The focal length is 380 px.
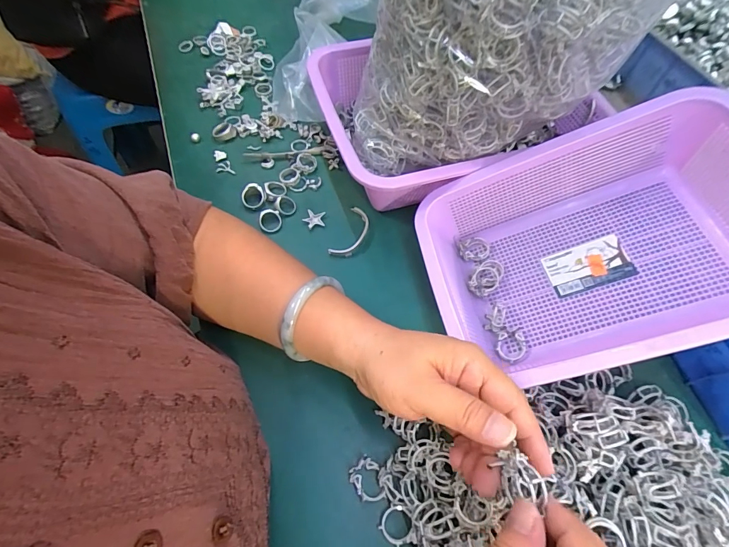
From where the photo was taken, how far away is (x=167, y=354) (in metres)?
0.221

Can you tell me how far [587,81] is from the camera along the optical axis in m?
0.299

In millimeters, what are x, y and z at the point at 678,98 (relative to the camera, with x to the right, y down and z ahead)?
(252, -141, 303)

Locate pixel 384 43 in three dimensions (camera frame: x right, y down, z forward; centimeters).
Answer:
(1.8, -20.5, 33.5)

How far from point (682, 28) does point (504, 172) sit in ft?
1.586

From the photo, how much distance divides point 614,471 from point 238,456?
0.866 ft

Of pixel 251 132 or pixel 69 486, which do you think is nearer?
pixel 69 486

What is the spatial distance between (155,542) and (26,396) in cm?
9.2

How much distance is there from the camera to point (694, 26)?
55.1 centimetres

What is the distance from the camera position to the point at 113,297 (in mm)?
204

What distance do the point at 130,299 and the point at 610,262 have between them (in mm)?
378

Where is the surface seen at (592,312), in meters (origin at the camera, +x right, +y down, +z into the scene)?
(0.204, 0.035, 0.338)

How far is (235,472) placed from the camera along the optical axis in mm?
235

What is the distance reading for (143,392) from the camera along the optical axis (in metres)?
0.199

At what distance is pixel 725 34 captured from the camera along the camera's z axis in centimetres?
52.9

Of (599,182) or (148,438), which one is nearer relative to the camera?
(148,438)

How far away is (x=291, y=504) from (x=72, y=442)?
0.576ft

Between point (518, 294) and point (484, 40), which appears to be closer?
point (484, 40)

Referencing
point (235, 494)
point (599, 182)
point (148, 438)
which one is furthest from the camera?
point (599, 182)

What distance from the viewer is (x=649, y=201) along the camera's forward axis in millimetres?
353

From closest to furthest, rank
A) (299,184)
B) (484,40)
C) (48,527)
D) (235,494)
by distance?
(48,527)
(235,494)
(484,40)
(299,184)

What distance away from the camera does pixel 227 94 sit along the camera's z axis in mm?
482

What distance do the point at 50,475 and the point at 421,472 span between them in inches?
8.66
